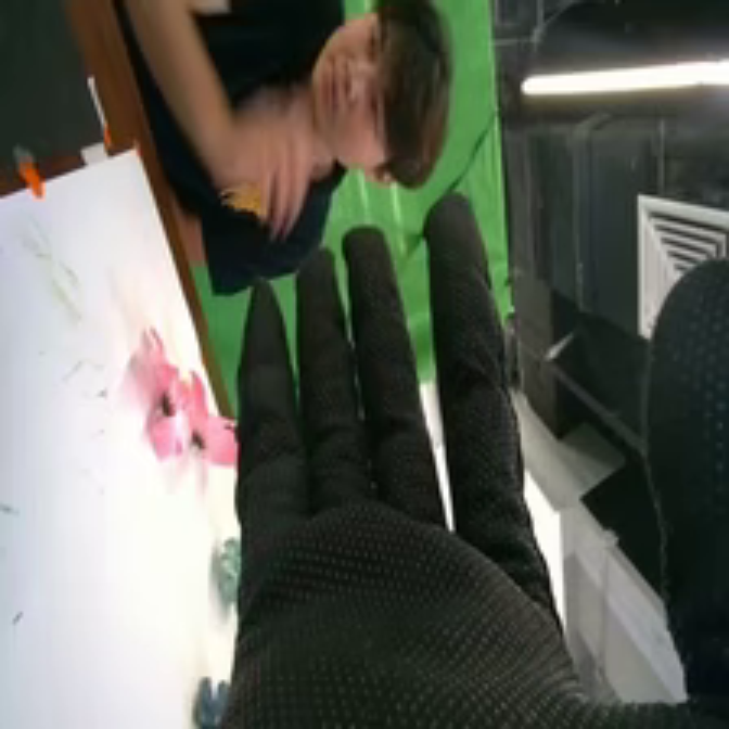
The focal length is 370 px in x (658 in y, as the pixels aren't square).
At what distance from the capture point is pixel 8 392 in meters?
0.183

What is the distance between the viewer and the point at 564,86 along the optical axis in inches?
82.65

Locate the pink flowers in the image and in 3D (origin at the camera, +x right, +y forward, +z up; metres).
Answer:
[183, 414], at (-0.167, 0.333, -0.027)

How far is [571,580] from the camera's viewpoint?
3169 millimetres

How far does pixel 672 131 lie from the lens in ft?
5.896

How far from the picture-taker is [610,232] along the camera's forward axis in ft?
7.228

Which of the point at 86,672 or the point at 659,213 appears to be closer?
the point at 86,672

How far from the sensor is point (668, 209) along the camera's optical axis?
1.876 meters

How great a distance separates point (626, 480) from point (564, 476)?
1.535ft

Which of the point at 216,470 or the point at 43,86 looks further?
the point at 216,470

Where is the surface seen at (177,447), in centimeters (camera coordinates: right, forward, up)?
(-17.0, 32.8, -4.3)

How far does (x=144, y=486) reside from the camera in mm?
283

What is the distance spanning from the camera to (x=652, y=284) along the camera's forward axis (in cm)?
203.5

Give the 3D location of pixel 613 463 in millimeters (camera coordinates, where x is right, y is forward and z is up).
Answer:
(2111, 3139, -491)

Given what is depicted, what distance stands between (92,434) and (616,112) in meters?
2.524

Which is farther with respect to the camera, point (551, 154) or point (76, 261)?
point (551, 154)

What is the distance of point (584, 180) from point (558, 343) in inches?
34.91

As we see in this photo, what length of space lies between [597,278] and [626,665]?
1.660 metres
